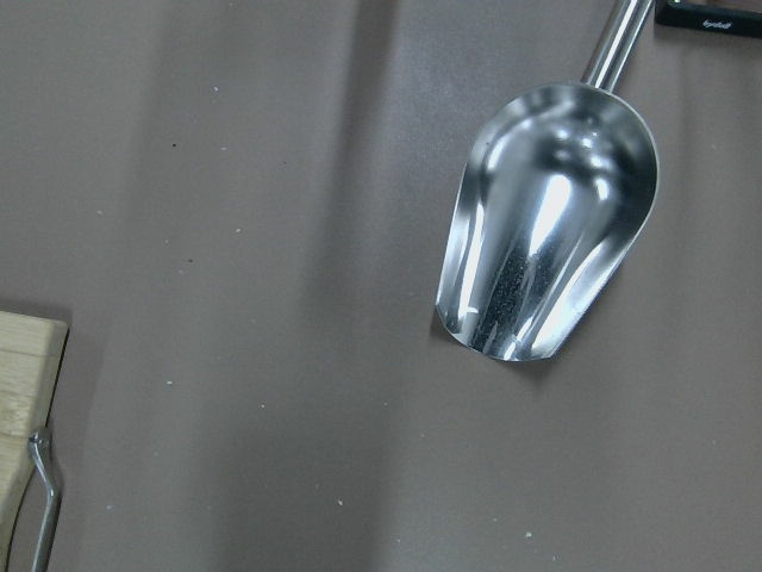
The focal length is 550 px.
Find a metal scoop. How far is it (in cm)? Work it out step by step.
Position in the image: (556, 196)
Opposite edges: (480, 133), (646, 216)
Apparent span = sqrt((646 - 480)^2 + (216 - 133)^2) = 186 px
Actual span ≈ 9.6 cm
Distance = focal length * actual span / apparent span = 550 * 9.6 / 186 = 28.4 cm
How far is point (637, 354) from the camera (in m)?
0.31
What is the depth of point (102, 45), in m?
0.35
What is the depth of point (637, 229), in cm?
28.6
